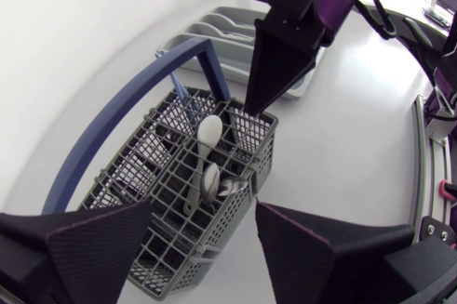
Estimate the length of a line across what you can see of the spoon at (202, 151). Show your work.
Actual size ~ 9.9 cm
Endpoints: (183, 208), (215, 115)
Apparent size = sqrt((215 - 183)**2 + (208 - 115)**2) = 98 px
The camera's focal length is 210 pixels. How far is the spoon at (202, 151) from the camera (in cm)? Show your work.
Distance from the camera = focal length * actual size / apparent size = 210 * 9.9 / 98 = 21.2 cm
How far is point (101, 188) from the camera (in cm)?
22.1
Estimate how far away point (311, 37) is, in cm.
11.5
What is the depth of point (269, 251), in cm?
7.8
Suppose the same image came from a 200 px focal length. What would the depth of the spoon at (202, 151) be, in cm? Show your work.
Distance from the camera = focal length * actual size / apparent size = 200 * 9.9 / 98 = 20.2 cm
